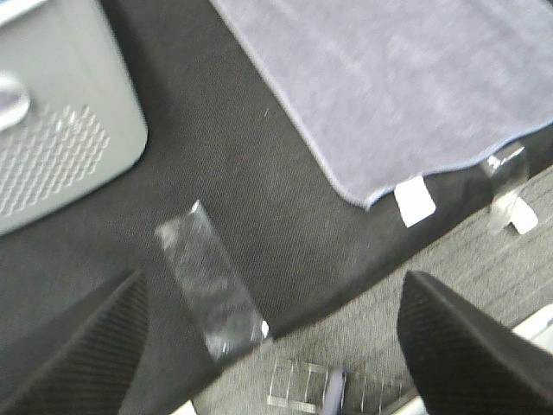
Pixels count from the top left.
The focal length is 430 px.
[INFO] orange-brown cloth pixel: not in the image
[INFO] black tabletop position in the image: column 259, row 181
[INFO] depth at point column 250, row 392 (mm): 1066
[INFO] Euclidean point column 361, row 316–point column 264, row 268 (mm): 861
